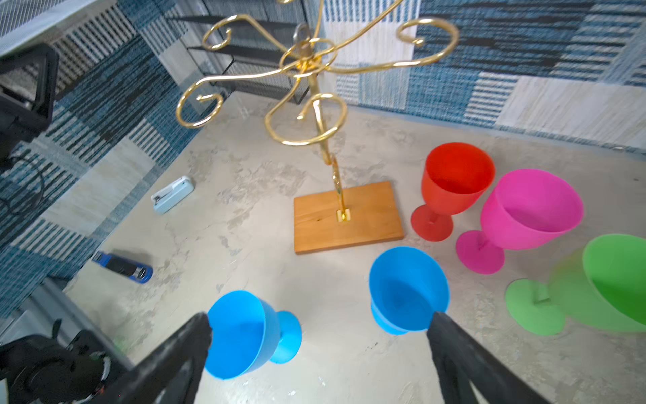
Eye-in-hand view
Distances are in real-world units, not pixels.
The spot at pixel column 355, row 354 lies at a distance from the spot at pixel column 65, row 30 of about 81.7 centimetres.
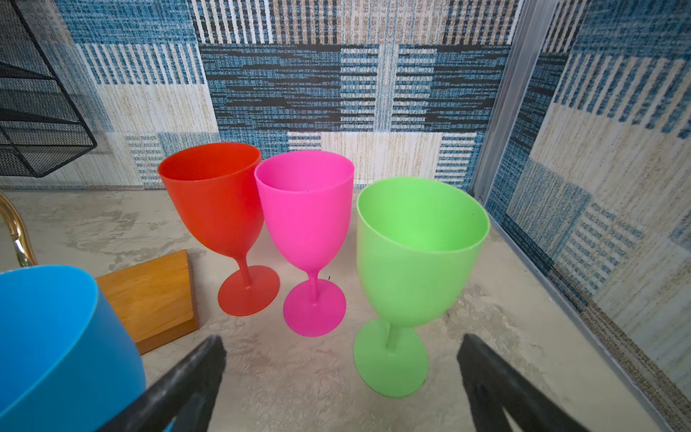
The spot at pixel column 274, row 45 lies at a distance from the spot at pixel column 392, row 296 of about 45.7 centimetres.
